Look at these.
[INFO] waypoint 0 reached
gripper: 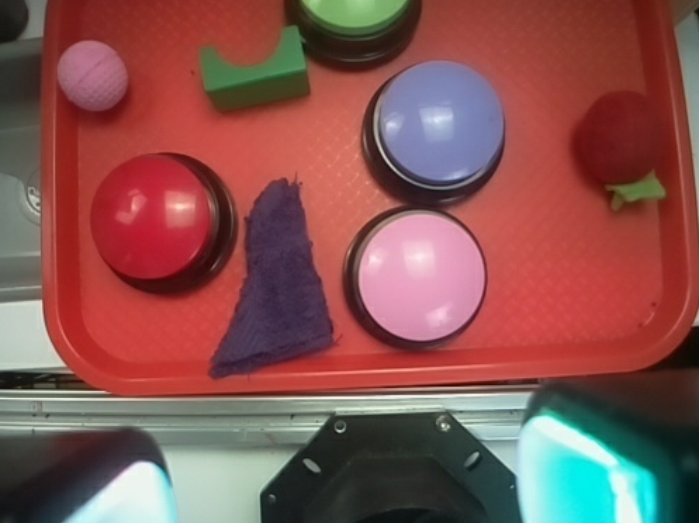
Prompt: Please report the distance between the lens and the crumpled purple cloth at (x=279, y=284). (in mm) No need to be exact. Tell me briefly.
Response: Estimated at 269 millimetres.

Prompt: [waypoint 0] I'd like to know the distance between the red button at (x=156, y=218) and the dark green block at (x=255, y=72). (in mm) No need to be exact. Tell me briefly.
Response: ~100 millimetres

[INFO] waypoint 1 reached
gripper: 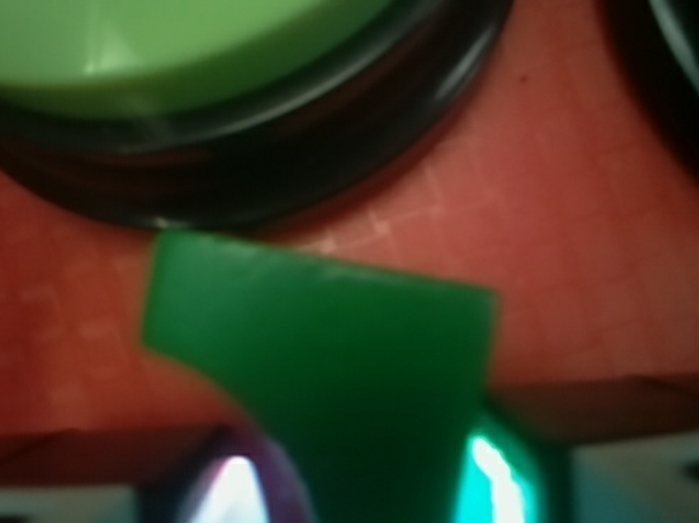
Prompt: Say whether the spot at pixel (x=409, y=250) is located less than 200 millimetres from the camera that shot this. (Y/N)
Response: Y

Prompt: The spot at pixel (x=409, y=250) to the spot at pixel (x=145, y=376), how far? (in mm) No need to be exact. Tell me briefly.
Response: Just about 44 millimetres.

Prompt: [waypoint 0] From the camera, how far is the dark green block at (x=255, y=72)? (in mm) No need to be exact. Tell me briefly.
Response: 269 millimetres or so.

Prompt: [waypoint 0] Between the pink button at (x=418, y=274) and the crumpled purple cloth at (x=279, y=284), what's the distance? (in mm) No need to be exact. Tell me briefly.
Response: I'd say 80 millimetres.

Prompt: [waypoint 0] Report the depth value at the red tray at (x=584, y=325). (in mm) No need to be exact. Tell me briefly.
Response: It's roughly 285 millimetres from the lens.

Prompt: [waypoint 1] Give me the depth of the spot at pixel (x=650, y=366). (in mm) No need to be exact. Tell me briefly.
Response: Maybe 66 millimetres.

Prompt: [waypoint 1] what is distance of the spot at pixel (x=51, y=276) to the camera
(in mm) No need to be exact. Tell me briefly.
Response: Approximately 69 millimetres.

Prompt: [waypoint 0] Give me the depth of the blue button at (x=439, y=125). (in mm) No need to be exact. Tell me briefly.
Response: Roughly 258 millimetres.

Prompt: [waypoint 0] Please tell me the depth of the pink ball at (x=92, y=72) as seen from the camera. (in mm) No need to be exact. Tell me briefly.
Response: Roughly 268 millimetres.

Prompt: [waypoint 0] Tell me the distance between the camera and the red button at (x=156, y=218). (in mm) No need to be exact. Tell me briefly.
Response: Somewhere near 251 millimetres.

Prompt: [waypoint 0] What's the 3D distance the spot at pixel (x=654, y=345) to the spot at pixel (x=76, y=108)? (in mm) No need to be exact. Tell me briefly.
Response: Roughly 389 millimetres.

